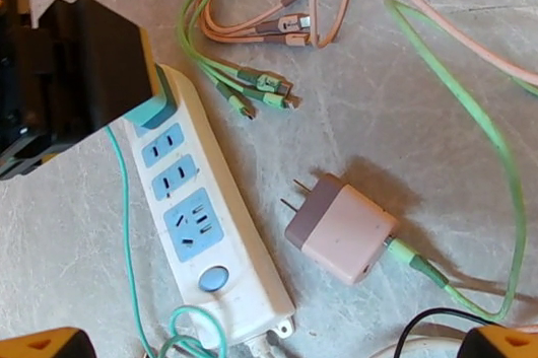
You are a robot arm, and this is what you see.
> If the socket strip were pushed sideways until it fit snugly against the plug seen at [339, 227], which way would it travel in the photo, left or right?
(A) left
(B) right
B
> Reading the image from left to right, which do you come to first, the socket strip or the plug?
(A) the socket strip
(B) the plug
A
